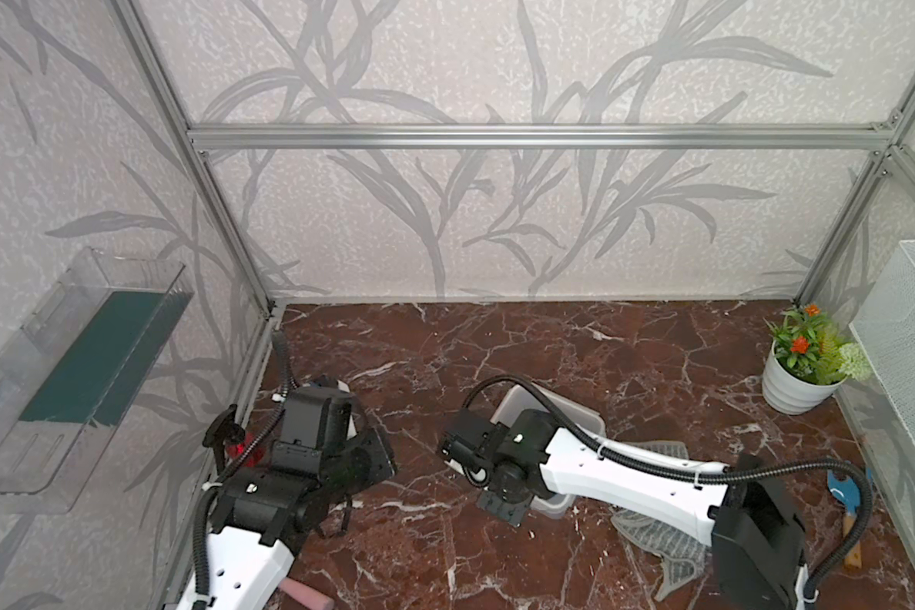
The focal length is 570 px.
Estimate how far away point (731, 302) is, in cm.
124.5
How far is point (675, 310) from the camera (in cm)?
121.7
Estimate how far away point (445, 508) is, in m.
0.932
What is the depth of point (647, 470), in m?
0.535
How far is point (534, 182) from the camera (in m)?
1.055
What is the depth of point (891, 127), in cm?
94.3
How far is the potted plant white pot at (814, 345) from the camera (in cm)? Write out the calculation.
Edges: (782, 310), (847, 380)
Real span: about 15.6 cm
Span in pixels = sqrt((847 - 782)^2 + (380 - 310)^2) = 96 px
Depth = focal length * real span / span in pixels = 570 * 15.6 / 96 = 92.6 cm
